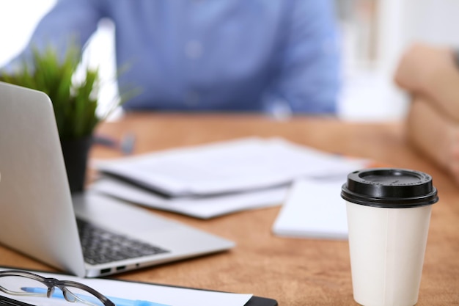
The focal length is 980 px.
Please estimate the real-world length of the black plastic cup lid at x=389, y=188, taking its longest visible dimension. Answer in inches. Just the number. 3.1
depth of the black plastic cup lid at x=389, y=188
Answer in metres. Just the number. 0.828
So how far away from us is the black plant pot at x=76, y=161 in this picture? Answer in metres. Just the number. 1.168
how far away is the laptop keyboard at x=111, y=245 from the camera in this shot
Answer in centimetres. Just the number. 101.0
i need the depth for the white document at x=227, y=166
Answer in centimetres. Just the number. 130.4
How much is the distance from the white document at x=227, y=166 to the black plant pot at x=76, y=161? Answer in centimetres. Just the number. 22.5
